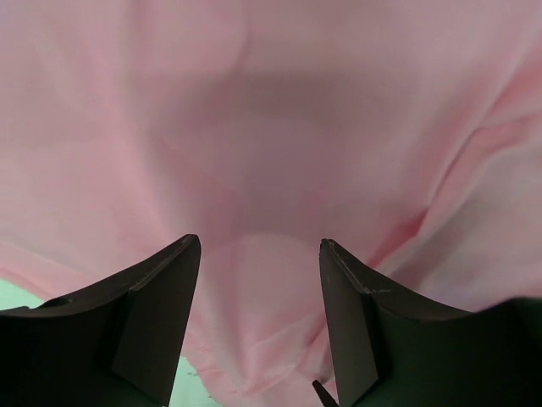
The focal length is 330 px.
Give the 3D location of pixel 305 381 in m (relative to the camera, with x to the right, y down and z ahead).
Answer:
(0.030, 0.150, 0.285)

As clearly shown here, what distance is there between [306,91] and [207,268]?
0.433ft

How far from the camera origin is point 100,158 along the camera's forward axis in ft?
0.600

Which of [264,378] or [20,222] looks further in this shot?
[264,378]

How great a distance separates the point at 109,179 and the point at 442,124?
7.69 inches

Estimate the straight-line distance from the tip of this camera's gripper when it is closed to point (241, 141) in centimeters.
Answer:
6.6

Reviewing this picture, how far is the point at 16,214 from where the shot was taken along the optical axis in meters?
0.194

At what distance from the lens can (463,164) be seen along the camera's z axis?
211 millimetres

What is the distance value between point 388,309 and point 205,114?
14.2cm

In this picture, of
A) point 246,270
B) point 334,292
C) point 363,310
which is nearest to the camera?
point 363,310

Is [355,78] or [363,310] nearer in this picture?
[363,310]

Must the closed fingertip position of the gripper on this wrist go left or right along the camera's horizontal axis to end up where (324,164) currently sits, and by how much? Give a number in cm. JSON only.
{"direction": "right", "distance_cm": 3.8}

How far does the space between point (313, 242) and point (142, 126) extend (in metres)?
0.128

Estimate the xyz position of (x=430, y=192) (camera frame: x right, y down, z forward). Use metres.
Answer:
(0.106, -0.010, 0.219)

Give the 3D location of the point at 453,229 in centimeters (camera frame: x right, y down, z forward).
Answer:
(13.2, 1.6, 24.0)

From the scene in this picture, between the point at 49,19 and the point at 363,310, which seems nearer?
the point at 363,310

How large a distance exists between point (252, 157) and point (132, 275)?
11.3 cm

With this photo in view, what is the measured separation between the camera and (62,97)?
0.165 m

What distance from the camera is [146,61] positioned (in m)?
0.161

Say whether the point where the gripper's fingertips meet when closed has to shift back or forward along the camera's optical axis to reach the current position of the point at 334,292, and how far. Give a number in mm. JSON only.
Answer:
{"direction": "back", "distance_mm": 35}

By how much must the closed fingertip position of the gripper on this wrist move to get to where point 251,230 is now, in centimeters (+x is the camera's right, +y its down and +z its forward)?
(-0.6, -0.1, 6.9)

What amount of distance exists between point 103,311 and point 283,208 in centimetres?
15.1

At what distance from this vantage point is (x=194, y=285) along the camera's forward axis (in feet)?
0.466

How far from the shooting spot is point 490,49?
0.168m

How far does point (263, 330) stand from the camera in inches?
10.56

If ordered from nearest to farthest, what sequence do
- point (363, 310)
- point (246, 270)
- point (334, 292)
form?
point (363, 310) < point (334, 292) < point (246, 270)

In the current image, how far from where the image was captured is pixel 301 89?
0.177 m
